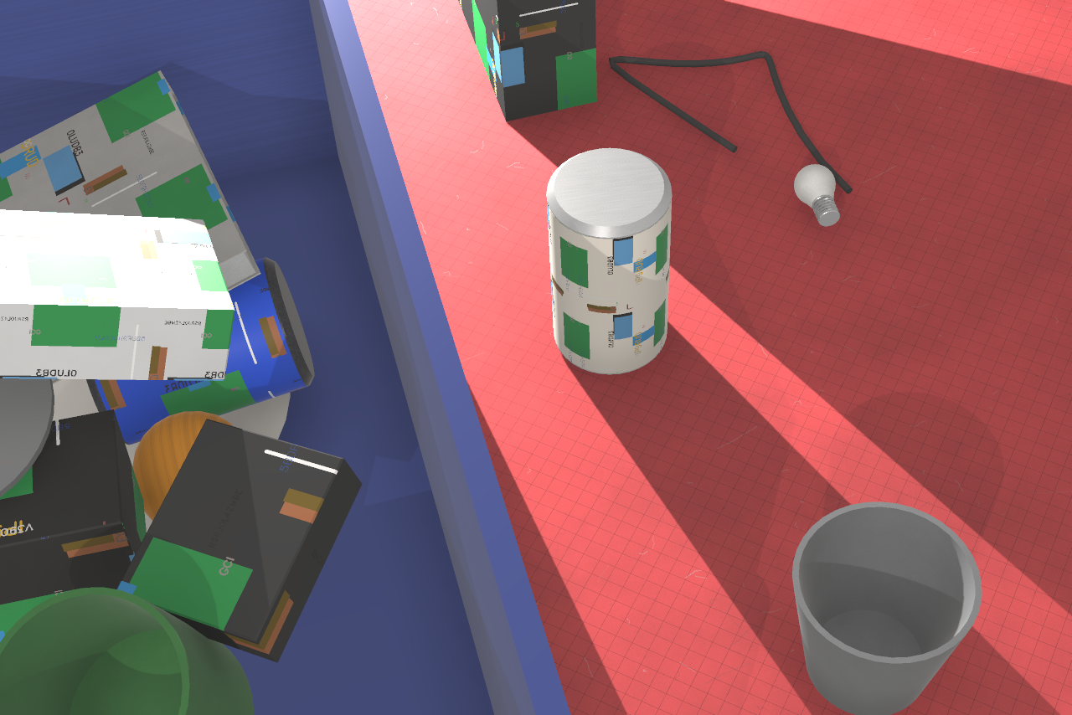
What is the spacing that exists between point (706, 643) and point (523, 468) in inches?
5.66

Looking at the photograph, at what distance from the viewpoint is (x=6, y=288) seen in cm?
69.3

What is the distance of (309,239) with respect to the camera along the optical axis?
996 mm

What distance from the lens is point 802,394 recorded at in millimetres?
909

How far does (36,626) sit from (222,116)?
423 mm

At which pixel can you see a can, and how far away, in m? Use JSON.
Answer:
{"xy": [610, 259], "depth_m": 0.842}

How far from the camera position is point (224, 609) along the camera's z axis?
0.667 m

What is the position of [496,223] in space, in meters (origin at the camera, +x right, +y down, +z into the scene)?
(-0.025, -0.083, 1.002)

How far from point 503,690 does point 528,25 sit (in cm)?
47.2

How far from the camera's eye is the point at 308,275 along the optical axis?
977mm

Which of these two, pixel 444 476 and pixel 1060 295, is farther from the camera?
pixel 1060 295

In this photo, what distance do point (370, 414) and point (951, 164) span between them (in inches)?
15.85

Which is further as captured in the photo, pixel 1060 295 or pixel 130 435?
pixel 1060 295

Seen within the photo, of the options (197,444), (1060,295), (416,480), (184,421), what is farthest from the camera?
(1060,295)

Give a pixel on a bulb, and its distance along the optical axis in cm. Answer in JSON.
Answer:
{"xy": [818, 192], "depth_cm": 97.9}

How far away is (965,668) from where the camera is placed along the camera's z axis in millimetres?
798

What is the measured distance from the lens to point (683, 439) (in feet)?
2.929

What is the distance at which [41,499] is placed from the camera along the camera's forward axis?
28.28 inches

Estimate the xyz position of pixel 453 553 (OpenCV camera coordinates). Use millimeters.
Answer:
(-42, 99, 813)
